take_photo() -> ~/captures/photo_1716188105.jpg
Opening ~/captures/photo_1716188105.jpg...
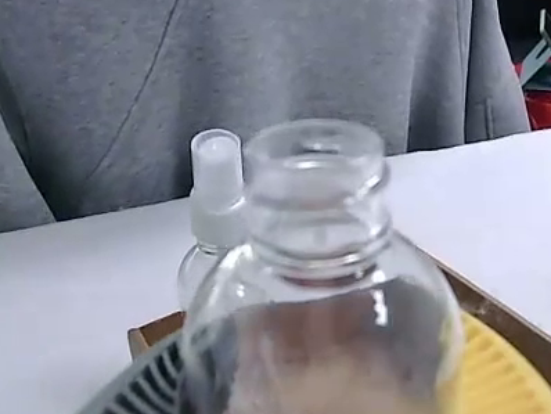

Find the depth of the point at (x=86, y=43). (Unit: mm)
Around 424 millimetres.
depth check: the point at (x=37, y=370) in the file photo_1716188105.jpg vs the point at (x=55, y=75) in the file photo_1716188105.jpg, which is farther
The point at (x=55, y=75) in the file photo_1716188105.jpg.
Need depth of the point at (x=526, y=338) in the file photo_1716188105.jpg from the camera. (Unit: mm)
Around 278 millimetres.
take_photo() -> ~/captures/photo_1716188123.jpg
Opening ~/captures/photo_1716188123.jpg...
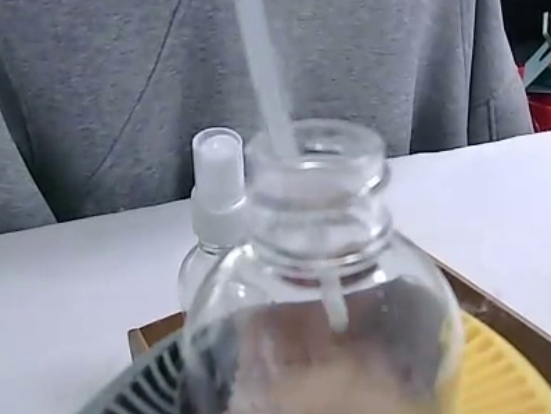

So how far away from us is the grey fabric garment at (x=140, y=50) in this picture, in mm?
Around 429 millimetres.
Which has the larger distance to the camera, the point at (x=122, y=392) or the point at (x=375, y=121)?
The point at (x=375, y=121).
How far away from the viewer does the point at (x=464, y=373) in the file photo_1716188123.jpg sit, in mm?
Around 98 millimetres.
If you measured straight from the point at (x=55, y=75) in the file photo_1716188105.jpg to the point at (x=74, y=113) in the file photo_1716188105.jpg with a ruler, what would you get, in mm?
Around 28 millimetres.
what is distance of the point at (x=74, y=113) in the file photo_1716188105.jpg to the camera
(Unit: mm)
Around 447 millimetres.
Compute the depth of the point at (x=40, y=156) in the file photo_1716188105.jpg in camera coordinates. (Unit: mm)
Around 464 millimetres.
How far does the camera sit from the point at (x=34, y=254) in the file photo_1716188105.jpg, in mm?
Around 453 millimetres.
